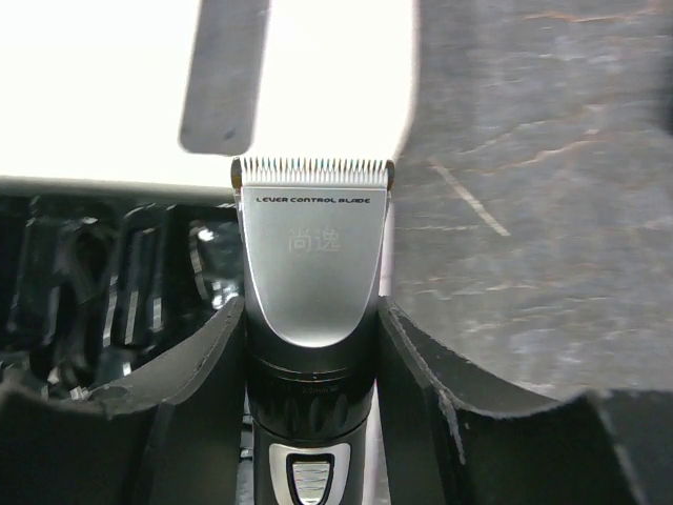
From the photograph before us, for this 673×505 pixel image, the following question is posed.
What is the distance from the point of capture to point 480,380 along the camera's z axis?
0.267 ft

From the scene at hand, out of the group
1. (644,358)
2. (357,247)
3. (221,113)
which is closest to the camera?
(357,247)

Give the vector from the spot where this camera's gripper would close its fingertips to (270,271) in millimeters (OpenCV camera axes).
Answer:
(-9, -13, -34)

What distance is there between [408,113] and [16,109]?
0.241m

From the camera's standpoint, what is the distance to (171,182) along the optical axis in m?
0.248

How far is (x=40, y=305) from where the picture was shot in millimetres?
259

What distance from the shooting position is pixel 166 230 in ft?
0.839

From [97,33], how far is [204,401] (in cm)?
26.7

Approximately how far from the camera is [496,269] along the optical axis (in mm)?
289

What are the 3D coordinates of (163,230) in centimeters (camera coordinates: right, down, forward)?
(-9.9, -1.2, 25.6)

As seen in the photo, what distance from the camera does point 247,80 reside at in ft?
0.834

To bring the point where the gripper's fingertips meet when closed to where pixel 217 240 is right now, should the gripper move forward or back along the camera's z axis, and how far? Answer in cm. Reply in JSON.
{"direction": "forward", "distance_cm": 11.2}

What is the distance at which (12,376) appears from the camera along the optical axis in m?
0.254

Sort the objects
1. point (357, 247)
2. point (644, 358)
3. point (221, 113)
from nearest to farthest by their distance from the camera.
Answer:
point (357, 247)
point (221, 113)
point (644, 358)

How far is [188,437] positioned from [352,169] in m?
0.069

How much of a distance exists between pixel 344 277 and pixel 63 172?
0.705ft

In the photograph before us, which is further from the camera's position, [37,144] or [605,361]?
[605,361]

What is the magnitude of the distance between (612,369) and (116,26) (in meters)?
0.360

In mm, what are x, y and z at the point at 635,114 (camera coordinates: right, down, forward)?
(190, -88, 294)

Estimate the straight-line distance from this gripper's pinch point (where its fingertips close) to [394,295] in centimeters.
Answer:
14.9

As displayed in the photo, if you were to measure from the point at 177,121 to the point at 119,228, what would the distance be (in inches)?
2.78

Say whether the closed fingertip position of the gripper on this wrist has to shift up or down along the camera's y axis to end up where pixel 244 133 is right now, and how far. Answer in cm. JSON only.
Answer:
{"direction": "up", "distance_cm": 8.4}

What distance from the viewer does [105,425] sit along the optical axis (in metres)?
0.046

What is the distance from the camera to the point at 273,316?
11.7cm

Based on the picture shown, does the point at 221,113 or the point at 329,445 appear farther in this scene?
the point at 221,113

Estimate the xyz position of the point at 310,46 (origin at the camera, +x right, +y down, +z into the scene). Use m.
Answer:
(-0.015, -0.118, 0.260)
